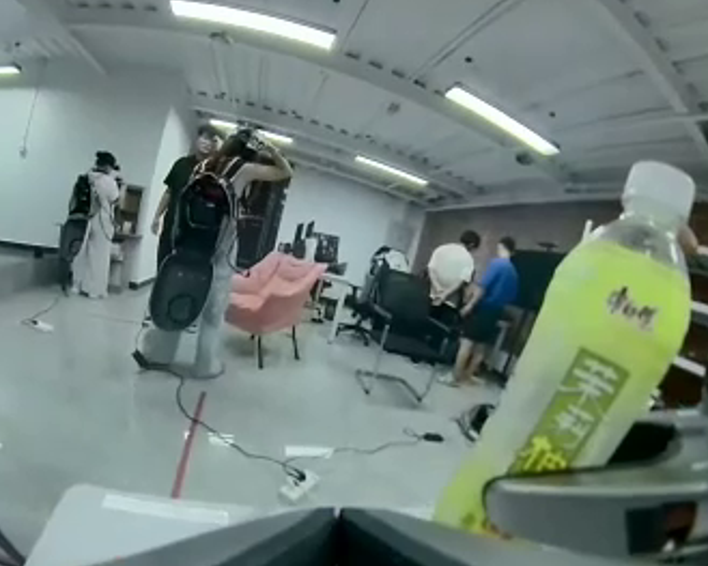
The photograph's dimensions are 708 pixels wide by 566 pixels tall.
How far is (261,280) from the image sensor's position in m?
2.80

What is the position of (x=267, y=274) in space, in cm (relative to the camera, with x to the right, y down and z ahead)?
(-76.6, -9.0, 286.2)

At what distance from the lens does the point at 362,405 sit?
209.8cm

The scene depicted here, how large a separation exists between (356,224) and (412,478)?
4.61 m

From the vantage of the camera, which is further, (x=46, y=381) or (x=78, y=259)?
(x=78, y=259)

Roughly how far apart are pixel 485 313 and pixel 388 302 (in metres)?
1.22

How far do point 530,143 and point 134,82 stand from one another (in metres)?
4.45

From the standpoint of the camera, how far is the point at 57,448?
34.17 inches

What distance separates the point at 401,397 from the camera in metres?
2.44

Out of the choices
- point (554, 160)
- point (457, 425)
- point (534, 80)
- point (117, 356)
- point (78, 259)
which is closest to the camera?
point (117, 356)

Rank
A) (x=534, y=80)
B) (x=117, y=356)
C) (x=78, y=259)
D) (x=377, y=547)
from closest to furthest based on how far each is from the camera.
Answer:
(x=377, y=547)
(x=117, y=356)
(x=534, y=80)
(x=78, y=259)

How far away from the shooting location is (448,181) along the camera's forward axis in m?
5.46

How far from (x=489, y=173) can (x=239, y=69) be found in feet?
12.20

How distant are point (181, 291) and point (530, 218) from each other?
4465 mm

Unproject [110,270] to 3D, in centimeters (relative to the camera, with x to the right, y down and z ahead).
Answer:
(-279.4, -25.4, 323.4)

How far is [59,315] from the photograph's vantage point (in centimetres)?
212.9

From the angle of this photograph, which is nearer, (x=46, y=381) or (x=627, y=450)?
(x=627, y=450)

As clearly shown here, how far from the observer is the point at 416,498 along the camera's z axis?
1.23 metres

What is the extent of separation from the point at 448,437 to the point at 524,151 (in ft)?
9.99

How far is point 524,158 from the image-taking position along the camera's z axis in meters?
3.21

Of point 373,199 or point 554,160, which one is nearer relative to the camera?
point 554,160

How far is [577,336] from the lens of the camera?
0.12 meters

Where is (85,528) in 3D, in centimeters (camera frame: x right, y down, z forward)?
(-42.4, 36.4, 31.6)
